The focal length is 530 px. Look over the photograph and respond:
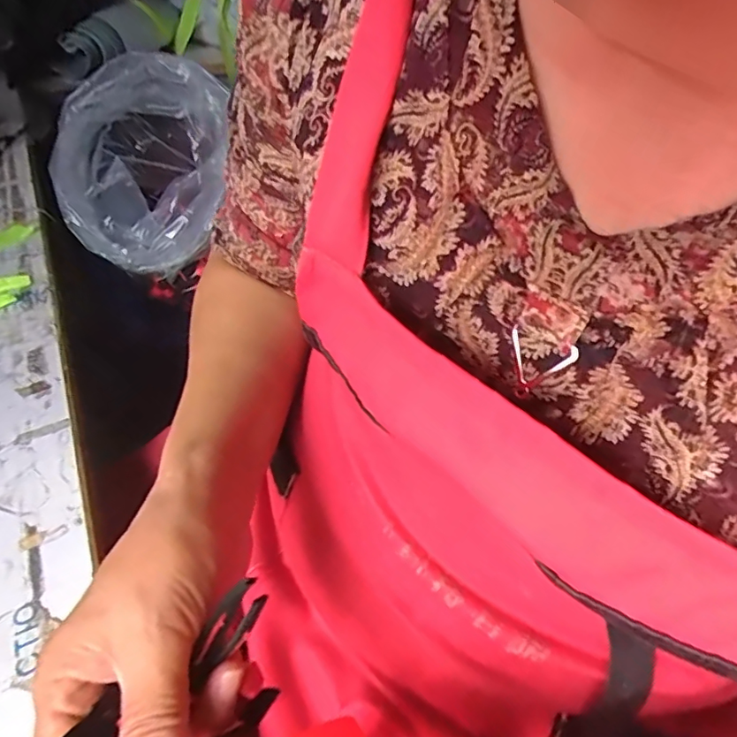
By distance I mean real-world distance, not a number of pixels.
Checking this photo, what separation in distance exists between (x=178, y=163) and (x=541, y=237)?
0.73 metres

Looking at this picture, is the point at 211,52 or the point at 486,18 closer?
the point at 486,18

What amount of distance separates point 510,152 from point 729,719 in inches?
12.36

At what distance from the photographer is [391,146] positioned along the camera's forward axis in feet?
0.65

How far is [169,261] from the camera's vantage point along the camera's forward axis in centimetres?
62.8

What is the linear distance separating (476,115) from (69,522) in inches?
13.88

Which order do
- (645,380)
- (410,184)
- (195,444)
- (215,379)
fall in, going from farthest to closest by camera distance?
(215,379) → (195,444) → (410,184) → (645,380)

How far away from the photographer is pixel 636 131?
16.2 cm

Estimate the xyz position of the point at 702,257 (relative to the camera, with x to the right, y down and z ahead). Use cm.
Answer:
(9.9, -3.3, 15.5)

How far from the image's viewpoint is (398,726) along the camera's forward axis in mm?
301

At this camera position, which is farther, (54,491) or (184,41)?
(184,41)

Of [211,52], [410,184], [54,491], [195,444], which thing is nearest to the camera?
[410,184]

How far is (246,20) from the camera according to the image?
234 mm

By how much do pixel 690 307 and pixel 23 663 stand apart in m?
0.37

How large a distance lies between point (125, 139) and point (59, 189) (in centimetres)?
11.8

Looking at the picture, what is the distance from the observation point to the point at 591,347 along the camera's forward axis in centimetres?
18.3

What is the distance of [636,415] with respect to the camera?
0.17 m

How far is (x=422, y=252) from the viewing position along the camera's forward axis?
20.3cm

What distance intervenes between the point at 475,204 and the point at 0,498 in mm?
376

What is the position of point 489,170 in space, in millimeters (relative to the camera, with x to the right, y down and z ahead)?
(42, -69, 183)

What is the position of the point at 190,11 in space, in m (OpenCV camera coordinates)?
(-0.383, -0.768, 1.133)

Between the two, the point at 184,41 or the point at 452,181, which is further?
the point at 184,41

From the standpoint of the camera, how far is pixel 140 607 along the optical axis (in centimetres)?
19.8
